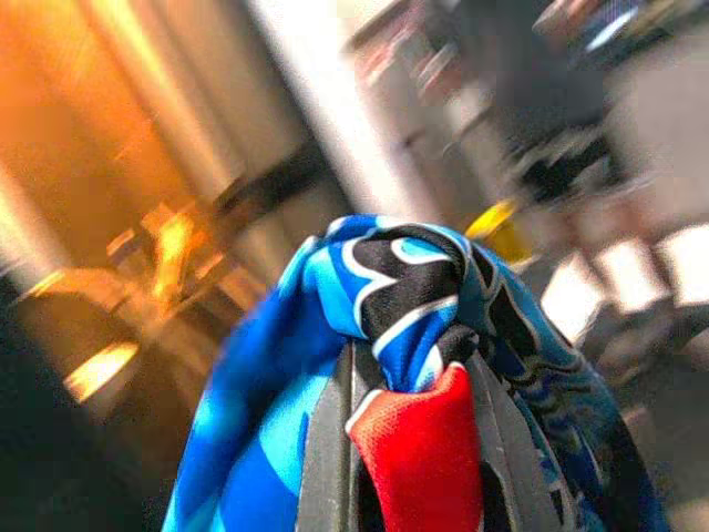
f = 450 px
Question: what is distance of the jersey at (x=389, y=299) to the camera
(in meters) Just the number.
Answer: 0.080

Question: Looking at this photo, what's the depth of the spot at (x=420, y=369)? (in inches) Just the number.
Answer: 2.9

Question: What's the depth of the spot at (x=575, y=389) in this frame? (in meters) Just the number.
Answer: 0.122

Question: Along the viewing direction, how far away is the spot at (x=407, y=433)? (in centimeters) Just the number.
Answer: 6.2

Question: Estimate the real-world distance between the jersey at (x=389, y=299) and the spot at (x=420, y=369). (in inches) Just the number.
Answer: 0.5

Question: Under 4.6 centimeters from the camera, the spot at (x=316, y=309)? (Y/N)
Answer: N.

